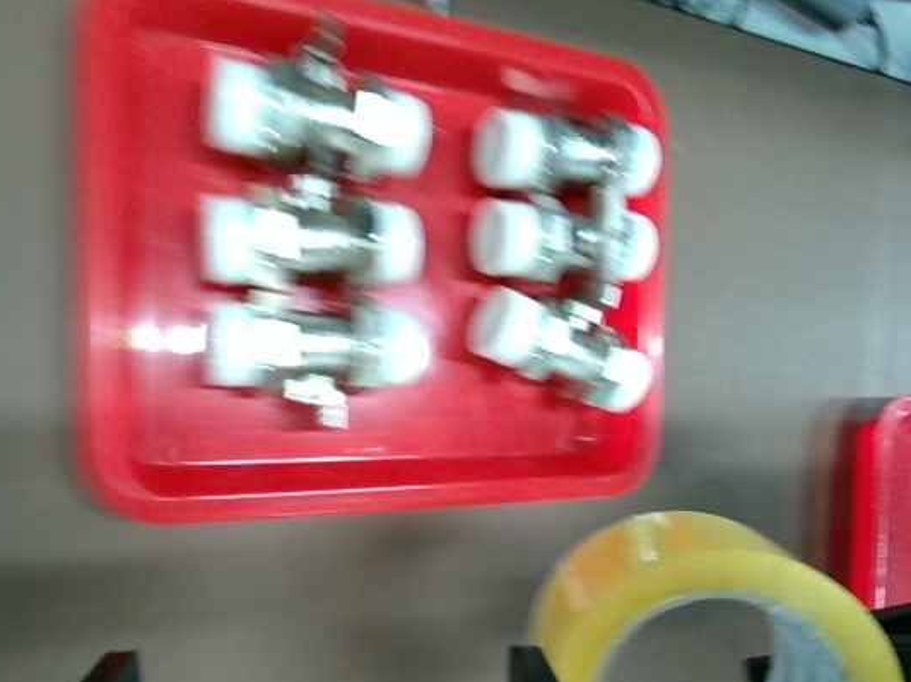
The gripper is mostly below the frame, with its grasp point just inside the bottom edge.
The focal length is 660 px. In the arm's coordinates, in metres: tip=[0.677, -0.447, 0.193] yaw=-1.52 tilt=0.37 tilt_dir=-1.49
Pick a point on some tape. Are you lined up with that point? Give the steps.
Tape: at (643, 568)
Where the gripper would land: (220, 517)
Offset right in the image ≈ 0.124 m
Offset up in the image ≈ 0.001 m
Image right, in the arm's axes = (cos(yaw), sin(yaw)) = (cos(-1.52), sin(-1.52)) = (0.051, -0.999)
Image up, in the arm's axes = (-sin(yaw), cos(yaw)) = (0.999, 0.051)
Move = offset right × image right + offset up × image up = 0.124 × (0.051, -0.999) + 0.001 × (0.999, 0.051) = (0.007, -0.124) m
Target = tip + move = (0.677, -0.447) + (0.007, -0.124) = (0.684, -0.571) m
Length of the move = √(0.007² + (-0.124)²) = 0.124 m
Lined up (within 0.02 m)? 0.124 ≥ 0.02, so no
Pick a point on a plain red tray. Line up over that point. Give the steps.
Plain red tray: at (171, 448)
Where the gripper would land: (220, 517)
Offset right in the image ≈ -0.020 m
Offset up in the image ≈ 0.033 m
Image right, in the arm's axes = (cos(yaw), sin(yaw)) = (cos(-1.52), sin(-1.52)) = (0.051, -0.999)
Image up, in the arm's axes = (-sin(yaw), cos(yaw)) = (0.999, 0.051)
Move = offset right × image right + offset up × image up = -0.020 × (0.051, -0.999) + 0.033 × (0.999, 0.051) = (0.032, 0.022) m
Target = tip + move = (0.677, -0.447) + (0.032, 0.022) = (0.709, -0.425) m
Length of the move = √(0.032² + 0.022²) = 0.039 m
Lined up before moving (within 0.02 m)? 0.039 ≥ 0.02, so no
